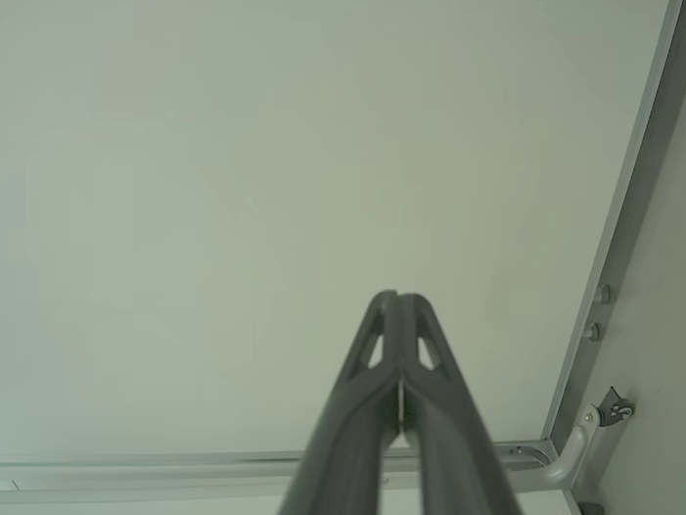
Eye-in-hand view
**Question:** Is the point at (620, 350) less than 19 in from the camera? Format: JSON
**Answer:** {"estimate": false}

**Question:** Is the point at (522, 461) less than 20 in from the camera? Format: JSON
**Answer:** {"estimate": false}

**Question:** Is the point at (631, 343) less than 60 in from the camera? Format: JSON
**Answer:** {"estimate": true}

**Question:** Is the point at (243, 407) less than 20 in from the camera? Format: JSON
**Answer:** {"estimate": false}

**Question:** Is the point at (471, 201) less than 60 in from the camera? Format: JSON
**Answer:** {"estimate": true}

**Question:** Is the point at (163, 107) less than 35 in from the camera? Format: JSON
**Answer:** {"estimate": true}

